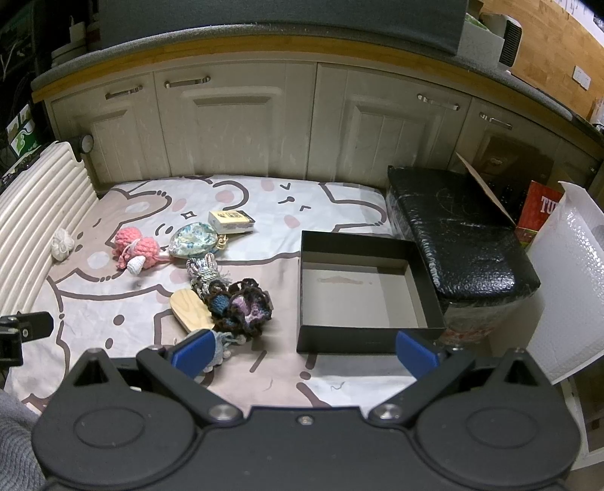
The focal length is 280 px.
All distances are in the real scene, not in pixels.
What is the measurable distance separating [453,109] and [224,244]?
553mm

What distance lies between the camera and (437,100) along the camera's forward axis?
0.480 metres

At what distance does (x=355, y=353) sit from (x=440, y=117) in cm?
52.2

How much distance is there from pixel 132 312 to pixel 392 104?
2.043ft

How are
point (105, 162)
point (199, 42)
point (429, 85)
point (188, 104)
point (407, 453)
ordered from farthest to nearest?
point (105, 162) → point (188, 104) → point (429, 85) → point (199, 42) → point (407, 453)

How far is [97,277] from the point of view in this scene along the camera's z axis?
0.415 meters

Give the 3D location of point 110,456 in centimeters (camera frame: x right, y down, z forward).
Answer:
(-3.8, 3.8, 3.4)

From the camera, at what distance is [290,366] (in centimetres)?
34.7

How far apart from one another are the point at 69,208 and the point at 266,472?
728 millimetres

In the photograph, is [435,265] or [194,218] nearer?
[435,265]

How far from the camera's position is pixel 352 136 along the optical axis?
568 millimetres

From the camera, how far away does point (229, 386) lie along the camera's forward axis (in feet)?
1.049

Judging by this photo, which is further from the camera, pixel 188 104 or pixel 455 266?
pixel 188 104

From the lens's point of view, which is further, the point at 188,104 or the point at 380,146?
the point at 380,146

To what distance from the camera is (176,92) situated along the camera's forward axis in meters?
0.471

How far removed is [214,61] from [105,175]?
45.2cm

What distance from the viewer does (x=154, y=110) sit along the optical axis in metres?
0.497

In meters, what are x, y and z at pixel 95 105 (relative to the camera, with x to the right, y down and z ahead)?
(-0.510, -0.375, 0.451)

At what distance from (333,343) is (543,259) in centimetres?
47.3

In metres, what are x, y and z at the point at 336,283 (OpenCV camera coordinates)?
(0.048, 0.036, 0.453)

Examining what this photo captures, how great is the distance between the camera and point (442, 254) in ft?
1.379

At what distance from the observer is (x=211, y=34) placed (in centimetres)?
35.7

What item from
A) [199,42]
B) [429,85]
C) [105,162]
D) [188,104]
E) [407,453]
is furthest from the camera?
[105,162]
